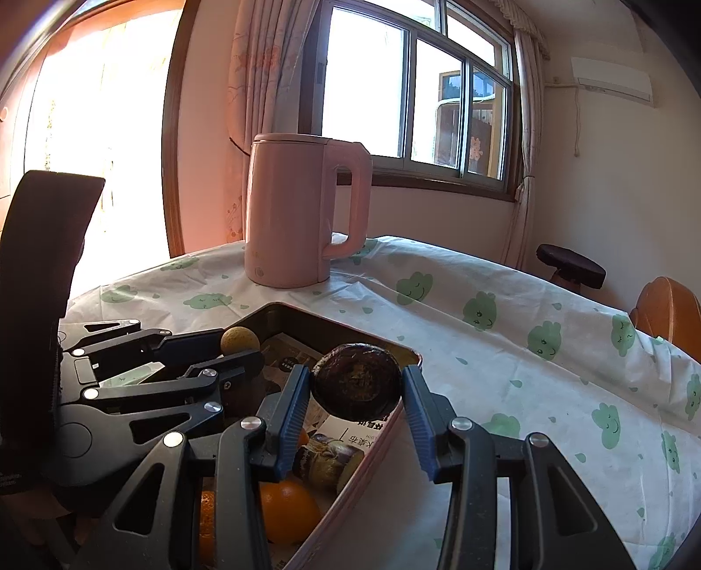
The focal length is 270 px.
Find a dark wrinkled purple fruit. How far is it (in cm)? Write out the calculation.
Pixel: (356, 382)
Edge pixels: (356, 343), (356, 422)
Apparent size = 422 − 343 = 79 px
Actual size ≈ 3.6 cm
Distance from the camera = focal length × actual size / apparent size = 270 × 3.6 / 79 = 12.3 cm
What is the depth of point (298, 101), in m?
0.84
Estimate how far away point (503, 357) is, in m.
0.26
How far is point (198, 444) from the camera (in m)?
0.07
